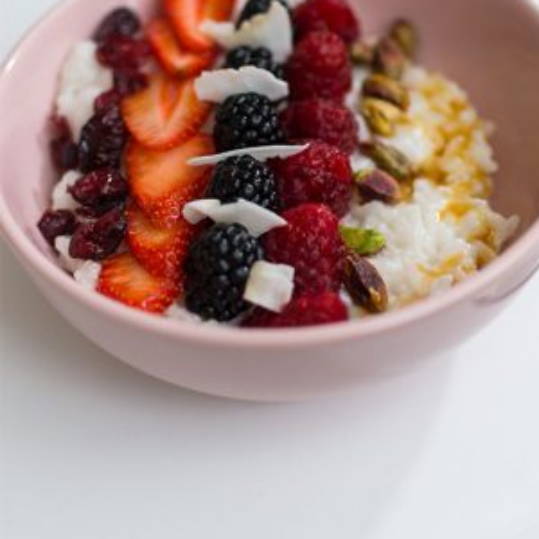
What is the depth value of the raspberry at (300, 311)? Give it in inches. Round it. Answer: 14 inches
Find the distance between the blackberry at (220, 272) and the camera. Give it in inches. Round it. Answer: 14 inches
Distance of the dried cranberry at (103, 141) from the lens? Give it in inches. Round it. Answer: 16 inches
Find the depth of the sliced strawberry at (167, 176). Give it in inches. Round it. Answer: 15 inches
